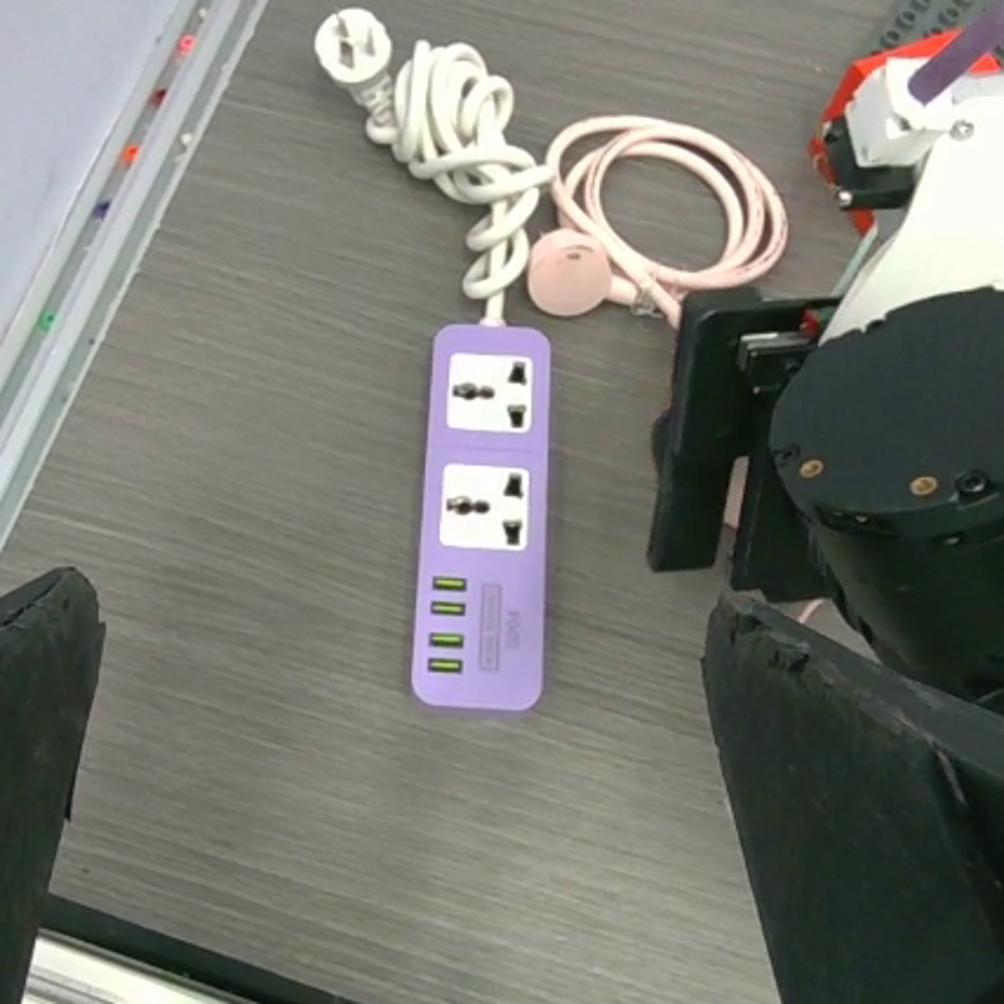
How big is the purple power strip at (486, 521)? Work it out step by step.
Physical size ≈ 15.8 cm
Opposite edges: (474, 709), (499, 326)
Apparent size = √((499 - 474)² + (709 - 326)²) = 384 px
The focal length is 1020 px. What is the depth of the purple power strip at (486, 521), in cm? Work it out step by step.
Distance = focal length · physical size / apparent size = 1020 · 15.8 / 384 = 42.0 cm
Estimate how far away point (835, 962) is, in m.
0.103
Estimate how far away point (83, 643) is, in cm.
14.0
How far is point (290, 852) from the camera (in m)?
0.386
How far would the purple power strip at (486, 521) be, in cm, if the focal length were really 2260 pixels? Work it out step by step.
Distance = focal length · physical size / apparent size = 2260 · 15.8 / 384 = 93.0 cm
